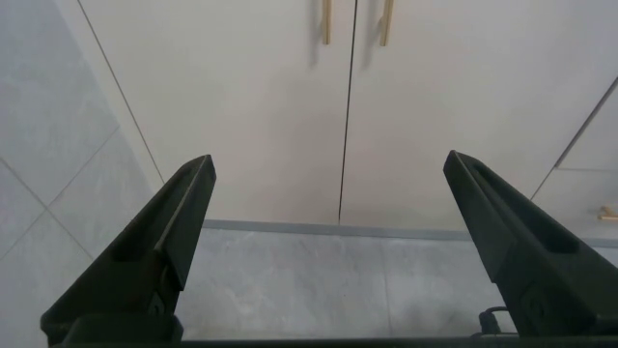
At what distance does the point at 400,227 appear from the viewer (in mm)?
752

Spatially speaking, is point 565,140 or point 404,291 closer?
point 565,140

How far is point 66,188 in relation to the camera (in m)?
0.49

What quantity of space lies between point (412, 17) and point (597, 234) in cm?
69.1

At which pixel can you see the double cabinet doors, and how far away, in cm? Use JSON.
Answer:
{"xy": [289, 106], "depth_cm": 53.7}

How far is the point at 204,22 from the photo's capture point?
17.61 inches

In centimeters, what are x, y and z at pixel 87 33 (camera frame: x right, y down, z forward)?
(-32.8, -21.4, 47.1)

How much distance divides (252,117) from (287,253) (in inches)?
16.20

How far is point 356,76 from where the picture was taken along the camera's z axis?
48.9 cm

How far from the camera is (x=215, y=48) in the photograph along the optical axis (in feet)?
1.55

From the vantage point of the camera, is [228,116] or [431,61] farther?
[228,116]

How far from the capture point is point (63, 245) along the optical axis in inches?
19.14

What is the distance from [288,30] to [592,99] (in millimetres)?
490

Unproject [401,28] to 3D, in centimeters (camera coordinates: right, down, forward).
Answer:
(13.4, -20.4, 43.4)

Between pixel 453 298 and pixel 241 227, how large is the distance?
0.56m

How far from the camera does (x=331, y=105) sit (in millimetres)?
530

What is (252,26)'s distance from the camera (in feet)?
1.46
